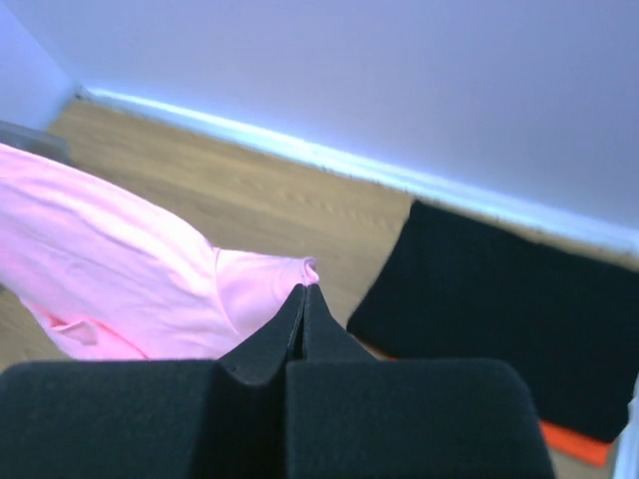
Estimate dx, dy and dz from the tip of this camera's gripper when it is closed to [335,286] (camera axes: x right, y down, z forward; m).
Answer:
(0.025, 0.042, 0.400)

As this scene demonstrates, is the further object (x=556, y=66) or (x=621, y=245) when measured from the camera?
(x=621, y=245)

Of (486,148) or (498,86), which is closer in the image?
(498,86)

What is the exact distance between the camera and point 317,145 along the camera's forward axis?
0.685m

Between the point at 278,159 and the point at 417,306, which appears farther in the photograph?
the point at 278,159

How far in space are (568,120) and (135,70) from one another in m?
0.740

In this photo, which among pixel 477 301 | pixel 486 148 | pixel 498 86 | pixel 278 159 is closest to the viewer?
pixel 498 86

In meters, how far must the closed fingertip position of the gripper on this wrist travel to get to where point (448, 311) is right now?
0.364

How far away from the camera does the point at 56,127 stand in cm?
83.5

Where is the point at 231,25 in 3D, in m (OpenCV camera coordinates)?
(-0.125, -0.300, 0.540)

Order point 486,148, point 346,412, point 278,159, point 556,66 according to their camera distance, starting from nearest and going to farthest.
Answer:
point 346,412, point 556,66, point 486,148, point 278,159

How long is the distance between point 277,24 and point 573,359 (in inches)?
20.54

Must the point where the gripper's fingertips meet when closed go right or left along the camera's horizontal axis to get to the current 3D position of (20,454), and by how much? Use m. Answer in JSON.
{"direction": "left", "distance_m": 0.018}

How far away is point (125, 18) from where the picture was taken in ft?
2.082

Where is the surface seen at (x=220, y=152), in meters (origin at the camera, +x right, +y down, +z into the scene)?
(-0.184, -0.164, 0.717)

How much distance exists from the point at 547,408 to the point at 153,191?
66.1 centimetres

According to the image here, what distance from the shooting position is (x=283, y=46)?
1.734 feet

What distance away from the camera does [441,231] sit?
1.717 ft

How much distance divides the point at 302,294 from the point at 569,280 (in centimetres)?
43.9

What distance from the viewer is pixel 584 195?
1.652ft

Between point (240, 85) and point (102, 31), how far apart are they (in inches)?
11.30

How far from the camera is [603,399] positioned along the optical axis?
15.13 inches

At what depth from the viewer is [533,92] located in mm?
418

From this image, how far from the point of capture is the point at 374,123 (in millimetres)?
576

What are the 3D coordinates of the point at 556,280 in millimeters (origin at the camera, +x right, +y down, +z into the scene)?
(276, 45, 459)

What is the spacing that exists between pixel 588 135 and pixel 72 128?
0.919 meters

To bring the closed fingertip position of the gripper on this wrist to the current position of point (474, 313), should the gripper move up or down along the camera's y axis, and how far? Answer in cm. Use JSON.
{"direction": "down", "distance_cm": 6.5}
